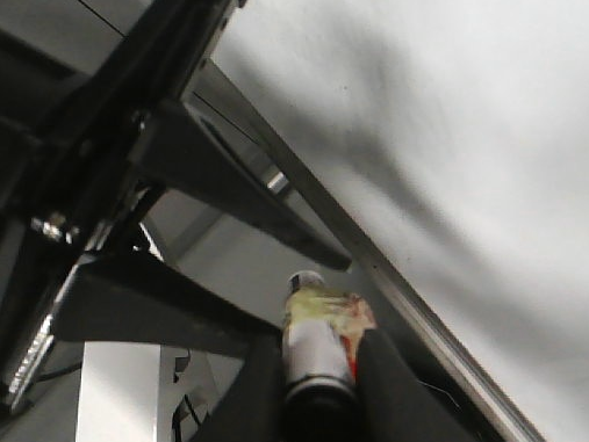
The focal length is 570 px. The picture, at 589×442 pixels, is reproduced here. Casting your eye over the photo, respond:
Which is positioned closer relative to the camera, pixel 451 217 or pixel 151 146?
pixel 151 146

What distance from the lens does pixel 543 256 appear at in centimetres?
21.3

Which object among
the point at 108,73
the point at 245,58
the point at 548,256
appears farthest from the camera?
the point at 245,58

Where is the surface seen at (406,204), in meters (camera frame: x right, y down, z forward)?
(0.056, -0.008, 0.281)

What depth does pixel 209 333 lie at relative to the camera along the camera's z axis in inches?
7.67

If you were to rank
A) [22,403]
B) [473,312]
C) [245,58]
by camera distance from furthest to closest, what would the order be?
[245,58], [473,312], [22,403]

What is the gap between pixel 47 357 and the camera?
0.624ft

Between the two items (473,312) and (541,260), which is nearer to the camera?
(541,260)

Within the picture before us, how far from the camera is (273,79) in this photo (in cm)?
36.8

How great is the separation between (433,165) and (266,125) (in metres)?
0.171

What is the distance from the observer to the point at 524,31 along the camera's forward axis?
0.191 meters

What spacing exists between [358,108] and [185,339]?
0.155 meters

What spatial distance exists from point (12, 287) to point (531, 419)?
0.212 metres

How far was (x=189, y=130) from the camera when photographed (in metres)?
0.181

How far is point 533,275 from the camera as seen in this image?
220 millimetres

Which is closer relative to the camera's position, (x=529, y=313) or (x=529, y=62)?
(x=529, y=62)

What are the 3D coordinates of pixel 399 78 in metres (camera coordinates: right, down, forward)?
(0.047, -0.065, 0.257)

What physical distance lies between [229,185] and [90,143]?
0.139ft

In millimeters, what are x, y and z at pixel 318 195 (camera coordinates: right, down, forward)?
(15, -16, 356)

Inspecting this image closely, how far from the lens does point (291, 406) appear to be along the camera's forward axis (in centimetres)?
9.4

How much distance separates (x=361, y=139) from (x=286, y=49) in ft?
0.269

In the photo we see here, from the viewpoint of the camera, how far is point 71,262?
17.8cm
